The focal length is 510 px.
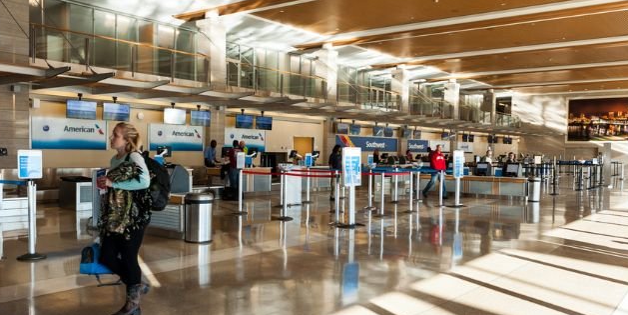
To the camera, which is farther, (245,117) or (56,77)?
(245,117)

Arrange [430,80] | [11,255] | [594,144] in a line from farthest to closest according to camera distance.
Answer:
[594,144], [430,80], [11,255]

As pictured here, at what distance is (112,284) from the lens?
5.07 metres

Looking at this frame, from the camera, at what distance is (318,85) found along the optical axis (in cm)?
2341

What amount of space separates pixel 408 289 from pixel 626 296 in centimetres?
229

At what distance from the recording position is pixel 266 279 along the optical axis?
5.81 metres

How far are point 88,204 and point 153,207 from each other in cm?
890

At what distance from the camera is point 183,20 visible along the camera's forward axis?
1859 centimetres

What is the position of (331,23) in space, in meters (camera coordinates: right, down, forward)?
(0.67, -4.95, 18.89)

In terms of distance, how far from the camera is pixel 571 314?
4709 mm

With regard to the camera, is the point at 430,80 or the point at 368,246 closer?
the point at 368,246

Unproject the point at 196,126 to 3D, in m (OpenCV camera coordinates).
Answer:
(-4.55, -1.19, 19.72)

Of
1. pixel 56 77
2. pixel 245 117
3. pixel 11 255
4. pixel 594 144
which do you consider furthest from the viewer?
pixel 594 144

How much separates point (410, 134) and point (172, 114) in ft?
60.7

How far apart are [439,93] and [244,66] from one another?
61.4 ft

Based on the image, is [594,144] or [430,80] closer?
[430,80]

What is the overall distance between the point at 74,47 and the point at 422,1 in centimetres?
1056

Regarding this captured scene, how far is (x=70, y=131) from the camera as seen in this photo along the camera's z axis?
52.8ft

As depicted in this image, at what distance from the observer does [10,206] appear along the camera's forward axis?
1116cm

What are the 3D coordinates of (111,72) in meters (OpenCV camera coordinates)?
(-5.21, -2.18, 13.16)

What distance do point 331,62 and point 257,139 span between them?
196 inches

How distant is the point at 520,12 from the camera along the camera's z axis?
16.8 meters

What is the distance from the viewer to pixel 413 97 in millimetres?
30040
